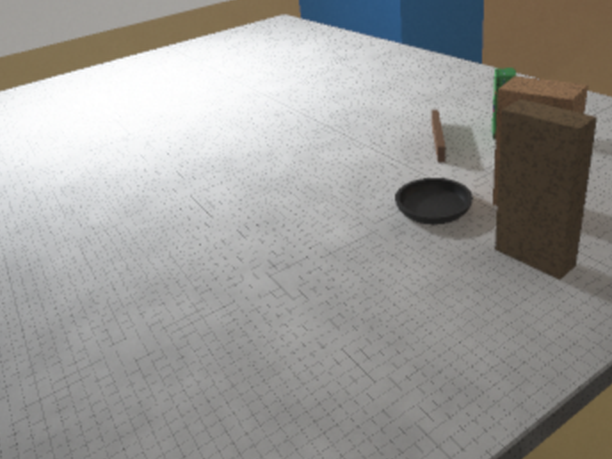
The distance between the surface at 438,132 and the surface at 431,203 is 15.0 centimeters.
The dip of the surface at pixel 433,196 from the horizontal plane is 2°.
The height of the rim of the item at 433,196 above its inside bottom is 1.1 centimeters.
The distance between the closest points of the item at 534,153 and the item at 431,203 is 5.5 centimeters.
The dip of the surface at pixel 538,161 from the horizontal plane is 90°.
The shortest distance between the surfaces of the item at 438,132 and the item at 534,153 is 17.8 centimeters.
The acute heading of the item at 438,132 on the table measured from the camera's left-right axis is 83°.
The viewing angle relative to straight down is 56°.
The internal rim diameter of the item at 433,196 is 7.7 centimeters.
